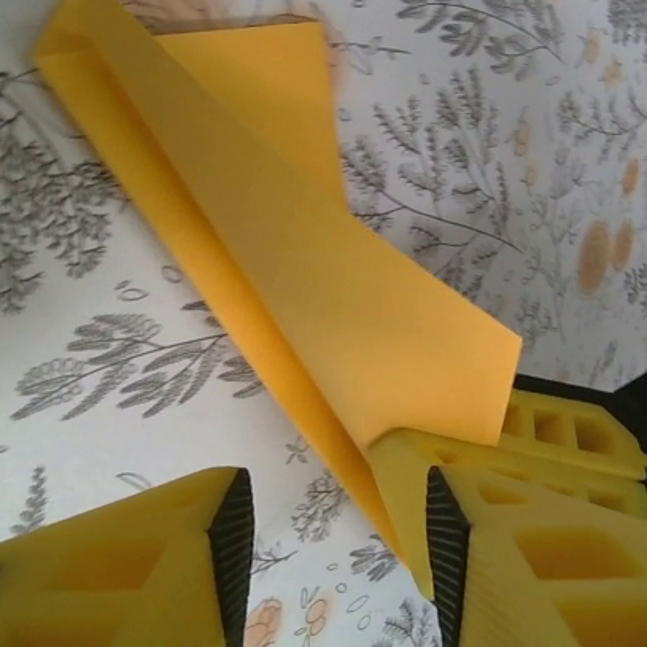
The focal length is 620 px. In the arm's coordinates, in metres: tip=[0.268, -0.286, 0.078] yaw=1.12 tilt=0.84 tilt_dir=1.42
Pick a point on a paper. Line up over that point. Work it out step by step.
Paper: pixel (366, 348)
Spot straight below the gripper: (126, 380)
Gap right in the image ≈ 0.034 m
Gap up in the image ≈ 0.008 m
Image right, in the arm's axes = (cos(yaw), sin(yaw)) = (cos(1.12), sin(1.12)) = (0.436, 0.900)
Image up, in the arm's axes = (-sin(yaw), cos(yaw)) = (-0.900, 0.436)
Move = gap right × image right + gap up × image up = 0.034 × (0.436, 0.900) + 0.008 × (-0.900, 0.436) = (0.008, 0.034) m
New position = tip + move = (0.268, -0.286) + (0.008, 0.034) = (0.276, -0.252) m
Distance to move = √(0.008² + 0.034²) = 0.035 m
Lined up already (within 0.02 m)? 0.035 ≥ 0.02, so no
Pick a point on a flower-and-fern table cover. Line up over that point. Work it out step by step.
Flower-and-fern table cover: pixel (554, 51)
Spot straight below the gripper: (126, 380)
Gap right in the image ≈ 0.193 m
Gap up in the image ≈ 0.081 m
Image right, in the arm's axes = (cos(yaw), sin(yaw)) = (cos(1.12), sin(1.12)) = (0.436, 0.900)
Image up, in the arm's axes = (-sin(yaw), cos(yaw)) = (-0.900, 0.436)
Move = gap right × image right + gap up × image up = 0.193 × (0.436, 0.900) + 0.081 × (-0.900, 0.436) = (0.011, 0.209) m
New position = tip + move = (0.268, -0.286) + (0.011, 0.209) = (0.279, -0.077) m
Distance to move = √(0.011² + 0.209²) = 0.209 m
Lined up already (within 0.02 m)? 0.209 ≥ 0.02, so no
